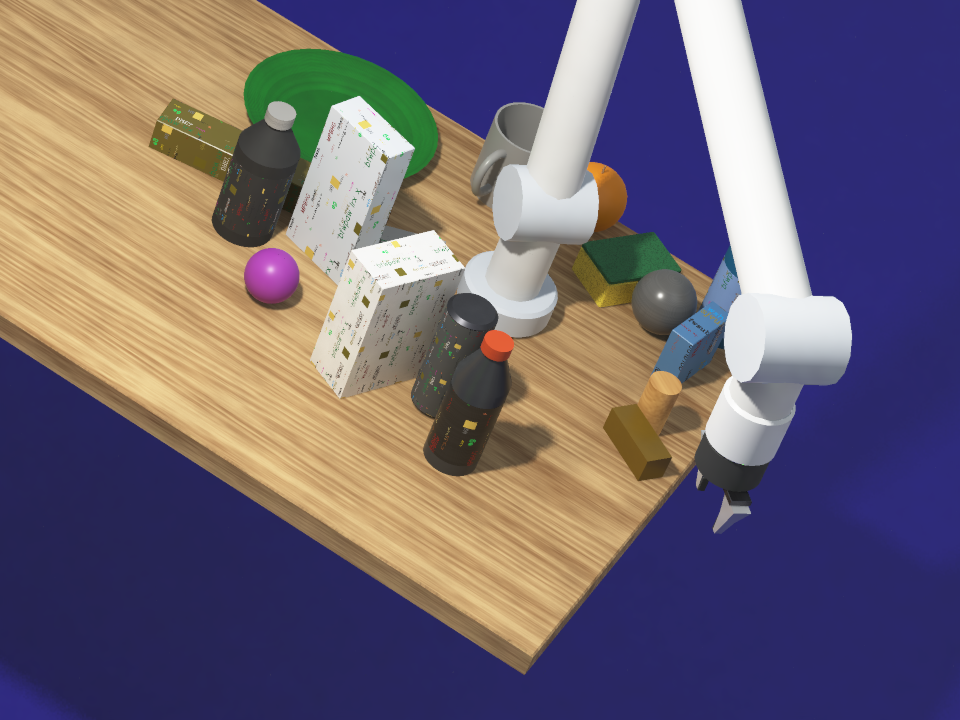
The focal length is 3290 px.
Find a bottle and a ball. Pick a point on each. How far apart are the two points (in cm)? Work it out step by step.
Bottle: at (470, 407), depth ≈ 320.5 cm
Ball: at (663, 301), depth ≈ 347.3 cm
Offset across the image ≈ 23.0 cm
Depth offset = 347.3 - 320.5 = 26.8 cm
Total distance = √(offset across the image² + depth offset²) = √(23.0² + 26.8²) = 35.3 cm
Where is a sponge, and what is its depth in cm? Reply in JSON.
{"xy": [620, 266], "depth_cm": 352.0}
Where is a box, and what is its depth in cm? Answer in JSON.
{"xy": [693, 343], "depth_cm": 341.6}
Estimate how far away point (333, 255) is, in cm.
340.9
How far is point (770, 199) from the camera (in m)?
2.92
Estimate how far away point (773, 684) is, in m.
4.29
